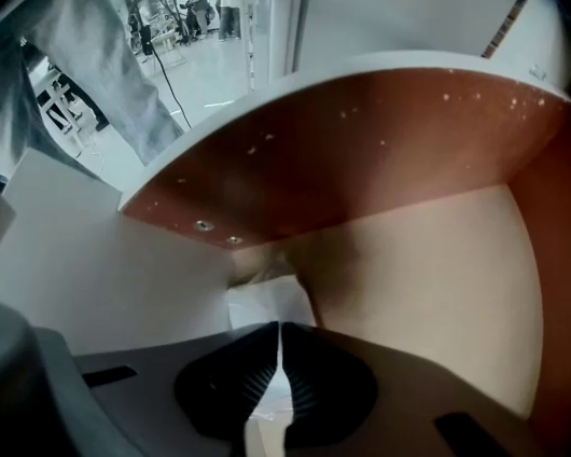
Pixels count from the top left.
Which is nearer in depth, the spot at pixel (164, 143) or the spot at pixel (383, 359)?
the spot at pixel (383, 359)
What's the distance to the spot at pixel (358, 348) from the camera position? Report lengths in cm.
6.2 centimetres
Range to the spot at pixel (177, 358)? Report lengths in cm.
4.7 centimetres
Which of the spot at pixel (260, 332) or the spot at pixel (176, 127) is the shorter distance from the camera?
the spot at pixel (260, 332)
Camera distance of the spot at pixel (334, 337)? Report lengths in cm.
7.6 centimetres
